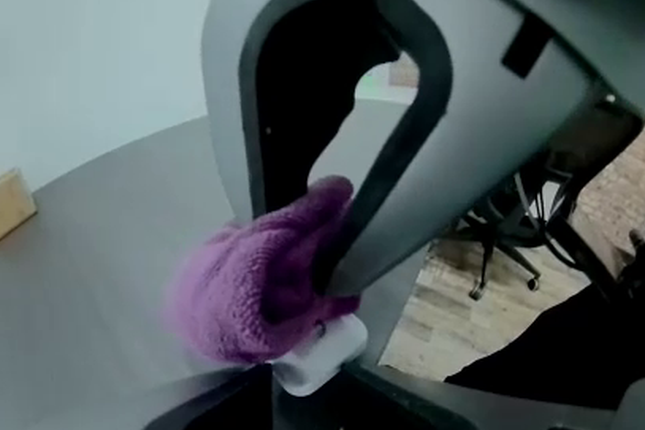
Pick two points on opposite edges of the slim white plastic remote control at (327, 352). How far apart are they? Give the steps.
Physical span ≈ 4.2 cm
Opposite edges: (281, 386), (365, 326)
Span in pixels = √((365 − 281)² + (386 − 326)²) = 103 px
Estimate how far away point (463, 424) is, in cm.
3.6
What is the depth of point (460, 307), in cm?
95.3
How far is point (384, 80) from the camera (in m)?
1.433
